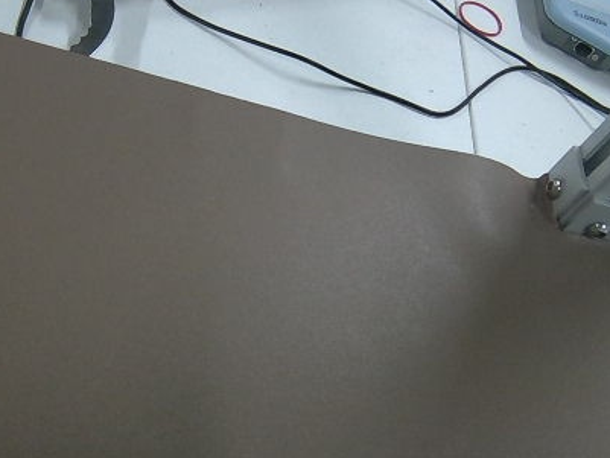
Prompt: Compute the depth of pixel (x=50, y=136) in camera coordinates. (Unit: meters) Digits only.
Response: 0.262

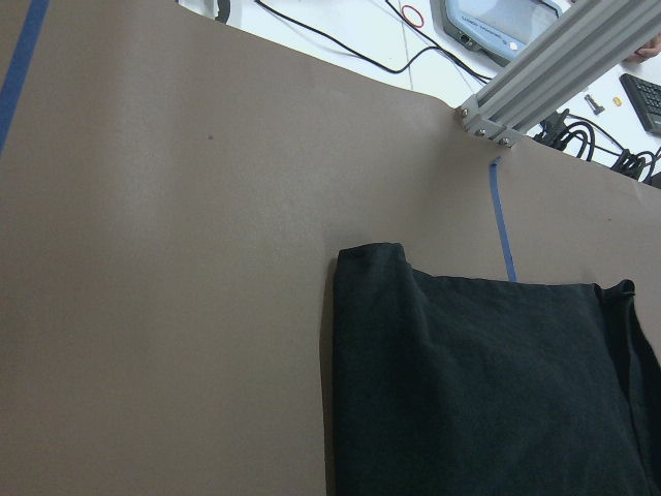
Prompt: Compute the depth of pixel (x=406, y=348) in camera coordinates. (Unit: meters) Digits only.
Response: 0.319

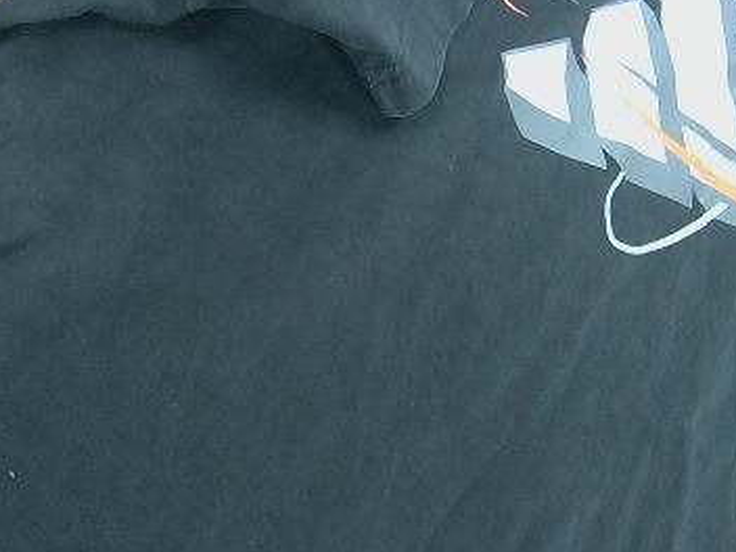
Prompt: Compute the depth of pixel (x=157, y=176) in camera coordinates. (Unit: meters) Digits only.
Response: 0.303

